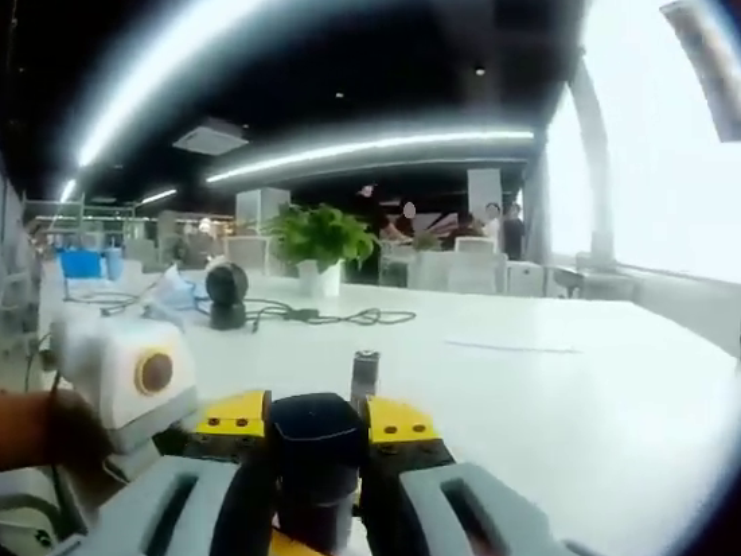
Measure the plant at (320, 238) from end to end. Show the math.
True span: about 34.9 cm
Endpoints: (273, 238), (375, 238)
Span in the image = 375 - 273 = 102 px
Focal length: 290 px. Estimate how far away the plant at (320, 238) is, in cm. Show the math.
Distance from the camera = focal length * true span / span in the image = 290 * 34.9 / 102 = 99.2 cm
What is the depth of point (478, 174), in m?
4.448
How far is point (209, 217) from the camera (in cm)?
512.6
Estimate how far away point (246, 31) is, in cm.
175.7
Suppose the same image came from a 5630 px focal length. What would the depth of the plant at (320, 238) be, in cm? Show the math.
Distance from the camera = focal length * true span / span in the image = 5630 * 34.9 / 102 = 1926.3 cm
